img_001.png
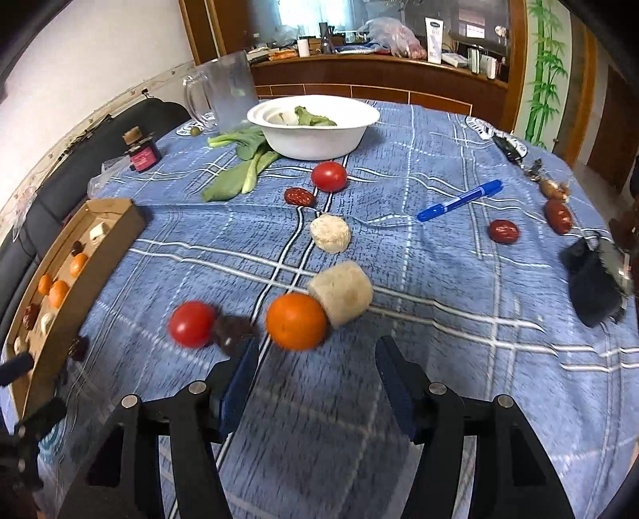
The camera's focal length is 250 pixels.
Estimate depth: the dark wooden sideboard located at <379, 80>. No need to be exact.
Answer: Roughly 0.58 m from the viewpoint.
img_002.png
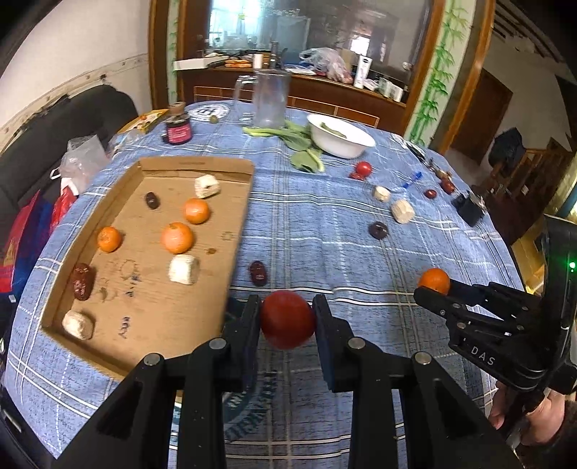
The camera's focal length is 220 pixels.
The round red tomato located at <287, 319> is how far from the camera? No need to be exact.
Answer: Roughly 0.10 m.
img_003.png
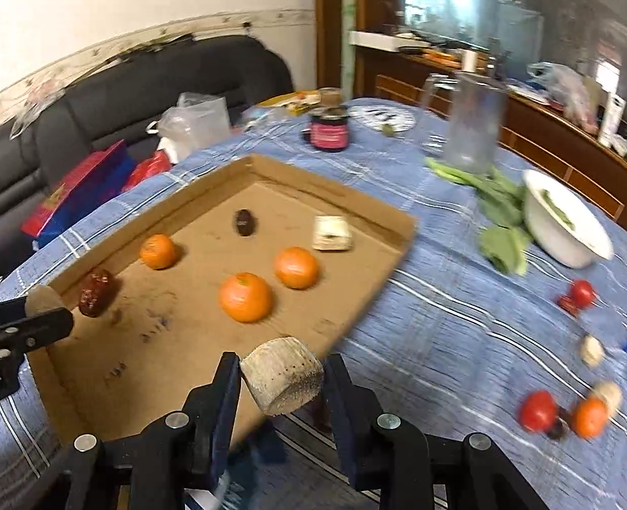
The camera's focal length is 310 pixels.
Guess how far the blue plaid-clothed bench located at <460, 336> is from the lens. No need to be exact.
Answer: Somewhere near 0.22 m.
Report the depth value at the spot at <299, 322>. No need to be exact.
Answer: The depth is 0.22 m.
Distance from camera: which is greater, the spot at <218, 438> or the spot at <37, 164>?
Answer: The spot at <37, 164> is farther.
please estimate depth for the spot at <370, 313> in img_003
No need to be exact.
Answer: About 0.23 m.
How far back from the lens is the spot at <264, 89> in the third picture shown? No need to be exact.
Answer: 1.16 m from the camera.
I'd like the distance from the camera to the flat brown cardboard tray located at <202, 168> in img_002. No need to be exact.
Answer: 0.31 m from the camera.
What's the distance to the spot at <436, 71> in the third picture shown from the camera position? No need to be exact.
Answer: Close to 0.84 m.
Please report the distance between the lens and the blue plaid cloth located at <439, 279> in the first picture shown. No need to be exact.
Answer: Looks like 0.15 m.
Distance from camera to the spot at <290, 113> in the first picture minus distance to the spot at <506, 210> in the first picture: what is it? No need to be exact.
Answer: 0.09 m farther.
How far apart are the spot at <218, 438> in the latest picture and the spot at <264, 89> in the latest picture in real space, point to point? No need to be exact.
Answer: Somewhere around 1.33 m.
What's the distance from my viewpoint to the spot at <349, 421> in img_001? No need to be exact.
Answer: The depth is 0.11 m.
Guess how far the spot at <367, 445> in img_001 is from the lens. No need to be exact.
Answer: Close to 0.10 m.
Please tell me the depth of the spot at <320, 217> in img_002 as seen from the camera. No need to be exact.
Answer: I'd say 0.31 m.
